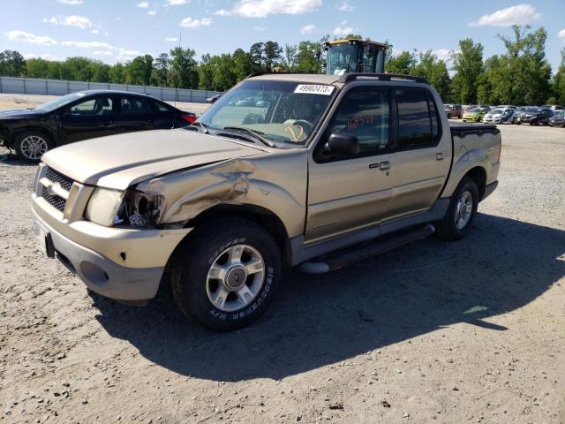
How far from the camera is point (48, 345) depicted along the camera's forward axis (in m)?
3.19

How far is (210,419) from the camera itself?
8.43 feet

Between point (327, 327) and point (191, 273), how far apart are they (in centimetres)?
121

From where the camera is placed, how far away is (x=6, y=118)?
9234 millimetres

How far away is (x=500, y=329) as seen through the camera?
12.3 ft

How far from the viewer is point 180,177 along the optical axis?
3027 mm

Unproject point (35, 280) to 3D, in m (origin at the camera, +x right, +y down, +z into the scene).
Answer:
(-2.24, 0.62, 4.13)

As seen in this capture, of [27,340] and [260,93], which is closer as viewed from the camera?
[27,340]

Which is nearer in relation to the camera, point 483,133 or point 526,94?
point 483,133

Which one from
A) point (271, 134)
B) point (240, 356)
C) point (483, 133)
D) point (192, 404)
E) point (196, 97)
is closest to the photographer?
point (192, 404)

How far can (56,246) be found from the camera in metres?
3.26

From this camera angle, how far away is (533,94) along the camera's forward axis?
7112 cm

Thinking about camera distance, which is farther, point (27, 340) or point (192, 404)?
point (27, 340)

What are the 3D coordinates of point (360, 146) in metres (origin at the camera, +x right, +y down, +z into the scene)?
(0.73, -0.61, 4.23)

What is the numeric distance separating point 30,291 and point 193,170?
201 cm

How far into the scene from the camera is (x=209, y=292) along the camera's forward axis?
334 cm

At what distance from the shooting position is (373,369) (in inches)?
122

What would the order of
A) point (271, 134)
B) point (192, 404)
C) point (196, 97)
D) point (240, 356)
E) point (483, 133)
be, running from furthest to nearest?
point (196, 97) → point (483, 133) → point (271, 134) → point (240, 356) → point (192, 404)

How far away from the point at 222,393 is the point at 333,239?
1.85 m

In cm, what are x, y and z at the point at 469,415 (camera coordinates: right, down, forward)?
(111, 121, 270)

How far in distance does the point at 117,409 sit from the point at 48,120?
8.38 meters

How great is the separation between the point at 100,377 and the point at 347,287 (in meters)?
2.36

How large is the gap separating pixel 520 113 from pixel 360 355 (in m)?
43.1
